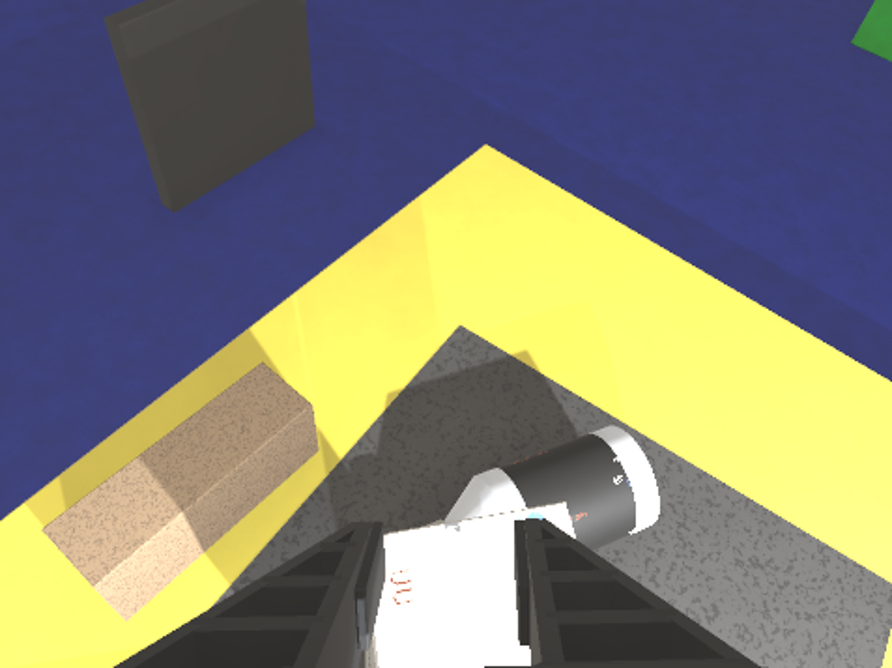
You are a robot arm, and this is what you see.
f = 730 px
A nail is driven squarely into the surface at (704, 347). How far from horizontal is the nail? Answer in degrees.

about 90°

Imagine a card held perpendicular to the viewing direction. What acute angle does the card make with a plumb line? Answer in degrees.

about 54°

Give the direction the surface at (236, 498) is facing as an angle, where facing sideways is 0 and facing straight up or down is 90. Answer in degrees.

about 0°

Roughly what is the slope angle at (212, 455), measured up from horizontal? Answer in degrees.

about 0°

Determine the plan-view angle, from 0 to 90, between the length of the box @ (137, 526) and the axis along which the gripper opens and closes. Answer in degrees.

about 50°

